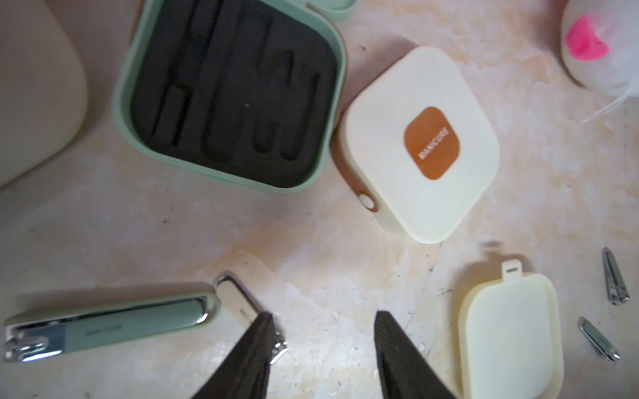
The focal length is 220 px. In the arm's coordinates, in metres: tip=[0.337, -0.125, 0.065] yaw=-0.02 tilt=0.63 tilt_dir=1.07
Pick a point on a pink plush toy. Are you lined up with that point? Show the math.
Pink plush toy: pixel (586, 57)
Going straight down, the gripper lands at: (296, 288)
Gap right in the image ≈ 0.240 m
Gap up in the image ≈ 0.167 m
Image right, in the arm's axes = (cos(yaw), sin(yaw)) = (cos(-0.02), sin(-0.02)) = (1.000, -0.020)
Image up, in the arm's axes = (-sin(yaw), cos(yaw)) = (0.020, 1.000)
Move = gap right · image right + gap up · image up = 0.240 · (1.000, -0.020) + 0.167 · (0.020, 1.000) = (0.243, 0.162) m
New position = tip + move = (0.337, -0.125) + (0.243, 0.162) = (0.580, 0.037) m
Length of the move = √(0.243² + 0.162²) = 0.292 m
Lined up (within 0.02 m)? 0.292 ≥ 0.02, so no
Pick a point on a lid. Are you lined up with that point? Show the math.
Lid: pixel (420, 147)
Going straight down, the gripper lands at: (296, 288)
Gap right in the image ≈ 0.072 m
Gap up in the image ≈ 0.082 m
Image right, in the arm's axes = (cos(yaw), sin(yaw)) = (cos(-0.02), sin(-0.02)) = (1.000, -0.020)
Image up, in the arm's axes = (-sin(yaw), cos(yaw)) = (0.020, 1.000)
Move = gap right · image right + gap up · image up = 0.072 · (1.000, -0.020) + 0.082 · (0.020, 1.000) = (0.074, 0.081) m
New position = tip + move = (0.337, -0.125) + (0.074, 0.081) = (0.411, -0.044) m
Length of the move = √(0.074² + 0.081²) = 0.110 m
Lined up (within 0.02 m)? 0.110 ≥ 0.02, so no
